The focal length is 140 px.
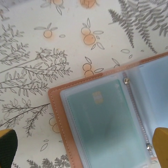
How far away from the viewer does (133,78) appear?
144 millimetres

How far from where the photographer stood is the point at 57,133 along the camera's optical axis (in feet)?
0.439

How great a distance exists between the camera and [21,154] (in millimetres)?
127

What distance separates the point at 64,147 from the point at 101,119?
4.6 centimetres

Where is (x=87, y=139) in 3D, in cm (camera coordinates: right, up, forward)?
(0.3, -5.2, 12.8)

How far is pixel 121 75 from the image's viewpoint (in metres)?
0.144

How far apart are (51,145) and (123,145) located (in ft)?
0.231

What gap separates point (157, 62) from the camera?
15.2 centimetres

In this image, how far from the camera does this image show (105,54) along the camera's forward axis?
0.147m

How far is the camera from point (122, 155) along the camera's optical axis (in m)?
0.134

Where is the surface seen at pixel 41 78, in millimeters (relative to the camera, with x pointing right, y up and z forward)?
(-42, 6, 135)

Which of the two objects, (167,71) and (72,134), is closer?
(72,134)

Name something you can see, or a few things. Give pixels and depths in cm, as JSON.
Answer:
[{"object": "green card", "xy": [101, 117], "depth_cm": 13.2}]

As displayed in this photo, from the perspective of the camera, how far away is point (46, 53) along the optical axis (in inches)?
5.40

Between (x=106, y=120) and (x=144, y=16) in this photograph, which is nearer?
(x=106, y=120)

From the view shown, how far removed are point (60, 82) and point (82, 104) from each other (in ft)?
0.105

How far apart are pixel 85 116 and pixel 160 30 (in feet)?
0.427
